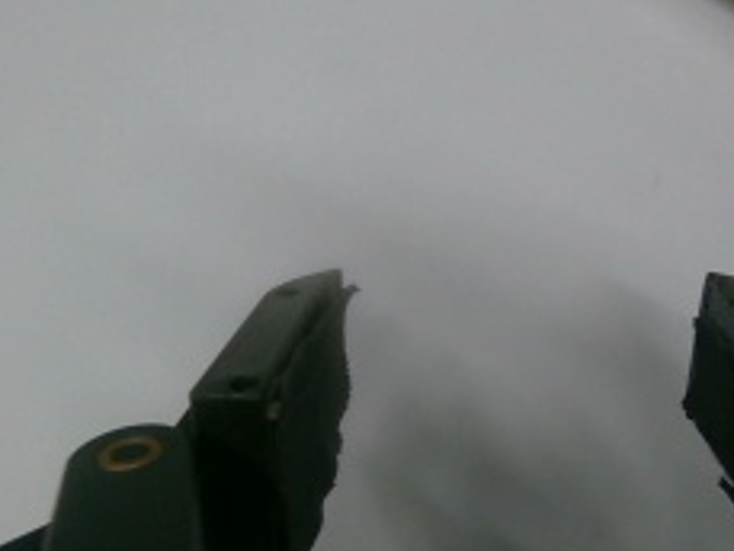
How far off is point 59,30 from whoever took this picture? around 17.3 cm
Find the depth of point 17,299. around 13.7 cm
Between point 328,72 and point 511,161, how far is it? around 4.8 cm
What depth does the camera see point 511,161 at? around 14.6 cm
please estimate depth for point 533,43 around 16.3 cm
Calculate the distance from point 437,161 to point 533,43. around 4.3 cm
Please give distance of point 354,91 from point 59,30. around 7.2 cm
